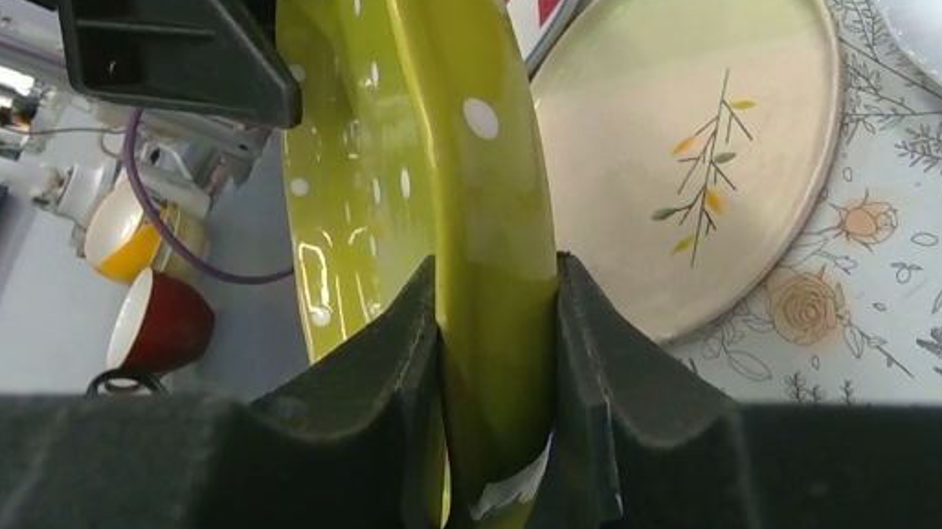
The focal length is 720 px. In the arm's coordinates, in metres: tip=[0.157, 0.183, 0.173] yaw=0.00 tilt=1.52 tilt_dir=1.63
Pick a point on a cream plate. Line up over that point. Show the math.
Cream plate: pixel (685, 98)
Spot straight below the gripper: (866, 421)
Offset right in the picture ~ -0.039 m
Offset up in the picture ~ 0.159 m
Picture right, in the arm's axes = (cos(yaw), sin(yaw)) = (cos(0.00), sin(0.00)) = (1.000, 0.000)
Picture up, in the arm's axes = (-sin(yaw), cos(yaw)) = (0.000, 1.000)
Move = offset right * picture right + offset up * picture up = -0.039 * (1.000, 0.000) + 0.159 * (0.000, 1.000) = (-0.039, 0.159) m
Goal = tip + move = (0.157, 0.183) + (-0.039, 0.159) = (0.118, 0.342) m
Distance to move = sqrt((-0.039)**2 + 0.159**2) = 0.164 m
Lined up before the move (within 0.02 m)? 0.164 >= 0.02, so no
